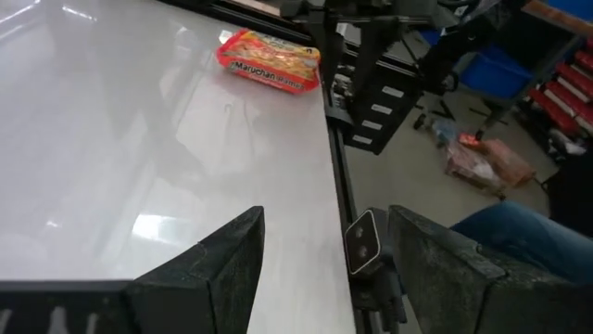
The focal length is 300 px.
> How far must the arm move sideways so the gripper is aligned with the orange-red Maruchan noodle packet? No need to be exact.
Left by 56 mm.
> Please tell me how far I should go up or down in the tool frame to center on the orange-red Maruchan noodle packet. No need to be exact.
Up by 58 mm.
